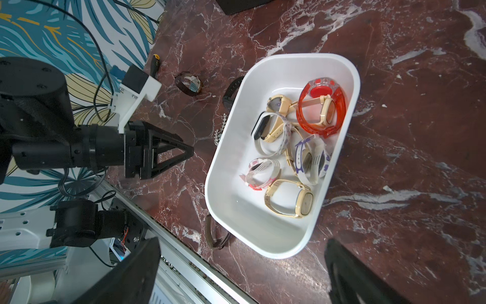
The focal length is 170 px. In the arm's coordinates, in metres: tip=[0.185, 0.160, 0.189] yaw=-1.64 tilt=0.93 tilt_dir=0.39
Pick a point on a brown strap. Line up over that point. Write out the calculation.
Brown strap: pixel (211, 234)
Going straight down, the gripper lands at: (304, 228)
Error right in the image ≈ -0.171 m
Error up in the image ≈ -0.017 m
Image right, in the arm's axes = (cos(yaw), sin(yaw)) = (cos(-1.64), sin(-1.64)) = (-0.069, -0.998)
Image up, in the arm's axes = (-sin(yaw), cos(yaw)) = (0.998, -0.069)
Move = error right · image right + error up · image up = -0.171 · (-0.069, -0.998) + (-0.017) · (0.998, -0.069) = (-0.005, 0.172) m
New position = tip + move = (0.185, 0.160) + (-0.005, 0.172) = (0.180, 0.332) m
Distance to move = √((-0.005)² + 0.172²) = 0.172 m
Lined up to begin with (within 0.02 m)? 0.172 ≥ 0.02, so no
